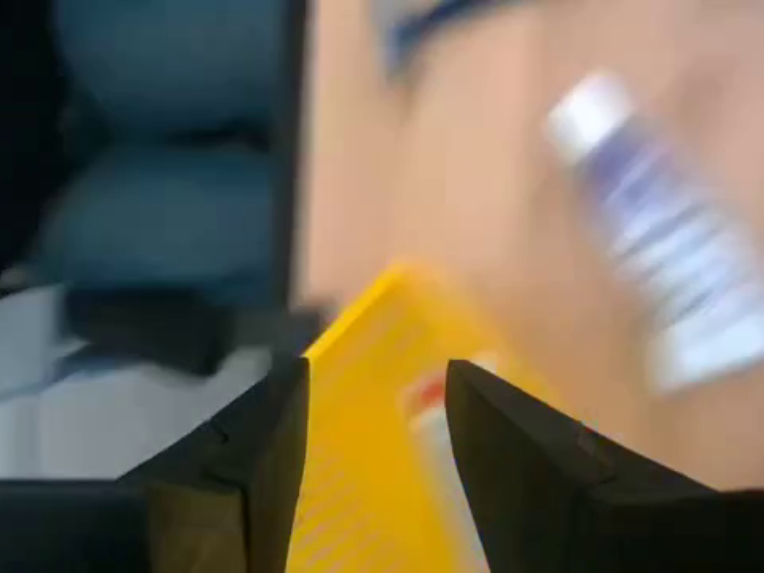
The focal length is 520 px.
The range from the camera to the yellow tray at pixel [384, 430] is 19 cm.
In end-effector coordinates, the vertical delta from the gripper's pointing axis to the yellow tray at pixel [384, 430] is 6 cm down.
